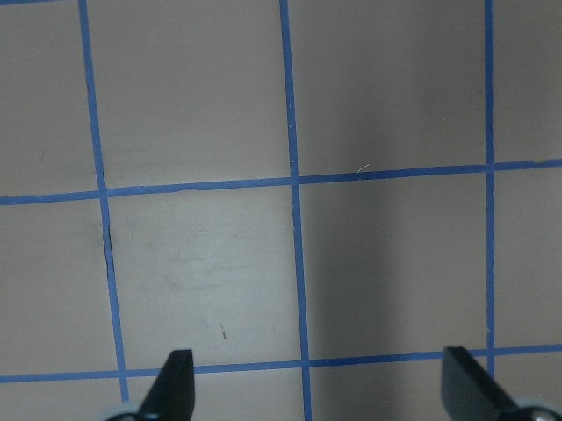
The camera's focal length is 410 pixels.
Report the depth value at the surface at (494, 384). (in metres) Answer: 0.118 m
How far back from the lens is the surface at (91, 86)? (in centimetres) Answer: 49.4 cm
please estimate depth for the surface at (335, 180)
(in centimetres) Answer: 50.4 cm
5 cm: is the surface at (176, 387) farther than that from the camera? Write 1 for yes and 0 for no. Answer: 1
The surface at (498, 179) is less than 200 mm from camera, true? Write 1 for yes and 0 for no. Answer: 0
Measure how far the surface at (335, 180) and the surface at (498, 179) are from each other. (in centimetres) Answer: 20.2 cm
